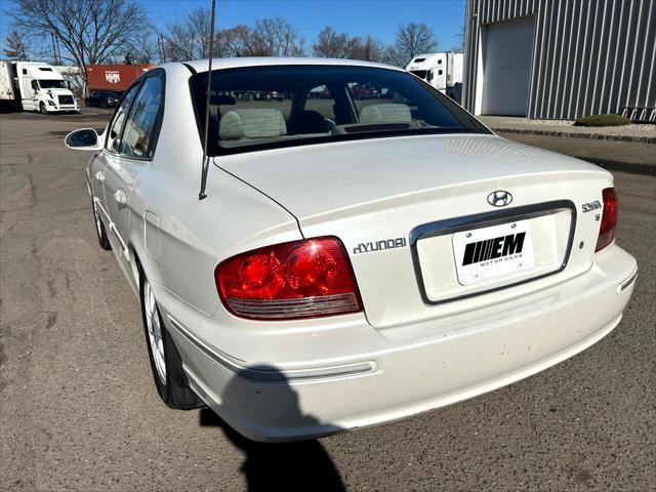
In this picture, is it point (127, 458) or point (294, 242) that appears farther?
point (127, 458)

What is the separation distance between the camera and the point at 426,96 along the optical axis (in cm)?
310

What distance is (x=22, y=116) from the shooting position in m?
33.2

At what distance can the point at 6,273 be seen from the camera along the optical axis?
176 inches

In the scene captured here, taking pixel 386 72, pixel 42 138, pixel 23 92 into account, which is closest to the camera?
pixel 386 72

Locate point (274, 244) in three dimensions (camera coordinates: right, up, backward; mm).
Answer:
(-162, 5, -1615)

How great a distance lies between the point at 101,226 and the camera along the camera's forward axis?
179 inches

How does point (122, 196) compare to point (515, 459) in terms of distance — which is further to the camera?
point (122, 196)

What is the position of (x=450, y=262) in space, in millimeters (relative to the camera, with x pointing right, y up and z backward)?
(406, -56, -1779)

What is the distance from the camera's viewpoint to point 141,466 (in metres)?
2.14

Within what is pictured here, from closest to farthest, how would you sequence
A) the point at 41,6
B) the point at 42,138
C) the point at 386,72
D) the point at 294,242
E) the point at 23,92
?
the point at 294,242
the point at 386,72
the point at 42,138
the point at 23,92
the point at 41,6

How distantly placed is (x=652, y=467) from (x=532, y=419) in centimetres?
47

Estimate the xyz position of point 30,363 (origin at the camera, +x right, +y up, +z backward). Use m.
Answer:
(-1.65, -0.65, -2.97)

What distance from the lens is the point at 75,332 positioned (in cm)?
333

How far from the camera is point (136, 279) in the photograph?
2703 mm

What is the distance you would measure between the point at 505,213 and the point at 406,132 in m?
0.89

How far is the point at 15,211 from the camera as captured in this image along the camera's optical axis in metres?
6.77

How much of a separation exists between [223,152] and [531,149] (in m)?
1.37

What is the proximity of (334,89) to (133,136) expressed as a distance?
118 centimetres

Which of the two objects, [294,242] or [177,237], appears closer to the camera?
[294,242]

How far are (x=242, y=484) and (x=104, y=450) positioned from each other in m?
0.64

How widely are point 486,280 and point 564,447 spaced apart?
901 millimetres

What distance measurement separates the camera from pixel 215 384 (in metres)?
1.76
